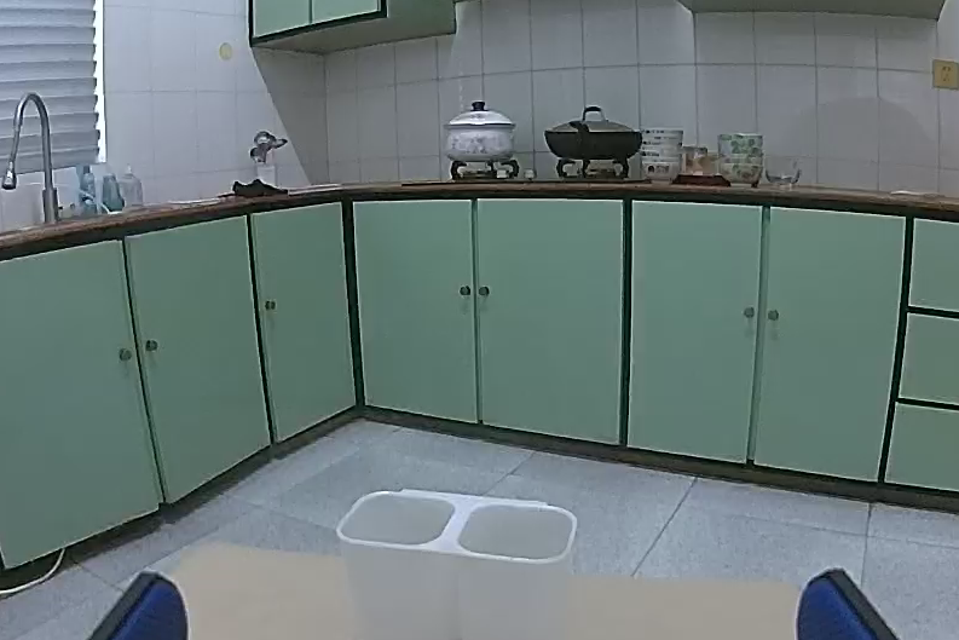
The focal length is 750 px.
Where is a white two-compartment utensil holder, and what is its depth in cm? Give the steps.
Pixel: (445, 574)
Edges: (349, 582), (567, 605)
Span in pixels = sqrt((567 - 349)^2 + (605 - 582)^2) = 219 px
True span: about 14.3 cm
Distance from the camera = focal length * true span / span in pixels = 750 * 14.3 / 219 = 49.0 cm
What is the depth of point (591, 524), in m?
1.763
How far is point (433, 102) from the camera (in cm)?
265.9
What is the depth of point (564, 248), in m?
1.996
